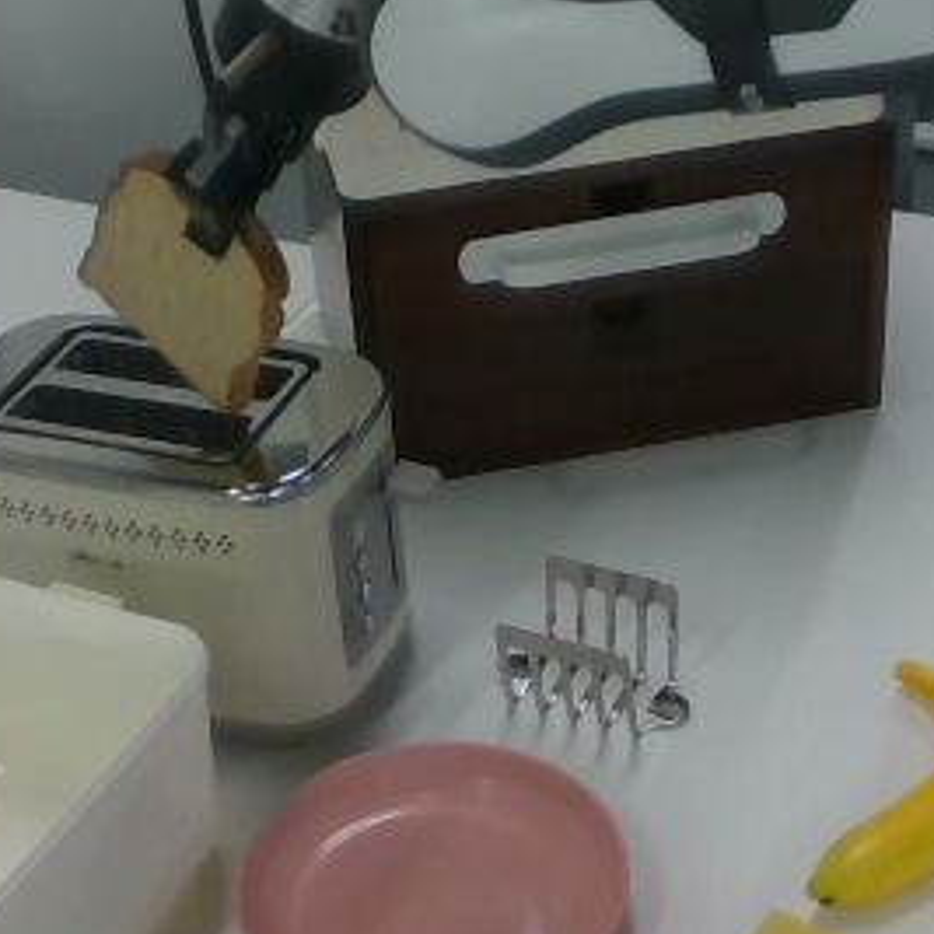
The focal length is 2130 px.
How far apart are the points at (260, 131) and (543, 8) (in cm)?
24.7
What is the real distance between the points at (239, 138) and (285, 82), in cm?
4.3
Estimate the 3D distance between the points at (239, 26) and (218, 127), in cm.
5.2
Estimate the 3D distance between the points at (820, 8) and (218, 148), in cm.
33.3
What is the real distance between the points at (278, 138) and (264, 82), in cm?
4.6
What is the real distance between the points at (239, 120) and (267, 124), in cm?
1.2
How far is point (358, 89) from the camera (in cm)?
92.3
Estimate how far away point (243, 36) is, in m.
0.90
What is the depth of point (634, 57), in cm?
71.2
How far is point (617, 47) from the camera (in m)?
0.71
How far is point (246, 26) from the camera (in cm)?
90.0
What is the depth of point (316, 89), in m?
0.91
